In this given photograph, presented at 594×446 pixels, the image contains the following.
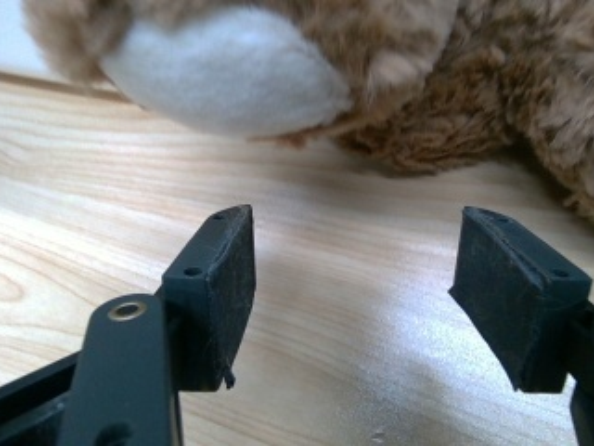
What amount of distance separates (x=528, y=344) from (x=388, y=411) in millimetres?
57

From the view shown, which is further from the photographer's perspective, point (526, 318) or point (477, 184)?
point (477, 184)

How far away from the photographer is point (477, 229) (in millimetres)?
90

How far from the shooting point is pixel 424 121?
0.138 metres

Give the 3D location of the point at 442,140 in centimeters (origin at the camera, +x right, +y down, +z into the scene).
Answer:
(5.2, -2.9, 14.0)

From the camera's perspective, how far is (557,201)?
152 millimetres

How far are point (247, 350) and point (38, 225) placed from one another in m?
0.110

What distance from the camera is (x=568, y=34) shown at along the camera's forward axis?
4.34 inches

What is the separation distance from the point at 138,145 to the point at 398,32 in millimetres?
159

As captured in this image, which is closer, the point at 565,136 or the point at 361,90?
the point at 361,90

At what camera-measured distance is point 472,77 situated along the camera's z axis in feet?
0.417

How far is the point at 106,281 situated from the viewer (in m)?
0.155

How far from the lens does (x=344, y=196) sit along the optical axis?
0.167 meters

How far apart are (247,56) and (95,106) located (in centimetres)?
18.3

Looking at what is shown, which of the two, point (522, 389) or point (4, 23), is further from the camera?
point (4, 23)

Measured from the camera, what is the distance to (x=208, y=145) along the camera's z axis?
19.6cm

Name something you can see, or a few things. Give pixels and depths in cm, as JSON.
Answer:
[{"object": "bear", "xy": [489, 91], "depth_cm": 13.3}]

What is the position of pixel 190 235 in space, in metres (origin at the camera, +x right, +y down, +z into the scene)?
(-0.042, 0.005, 0.164)
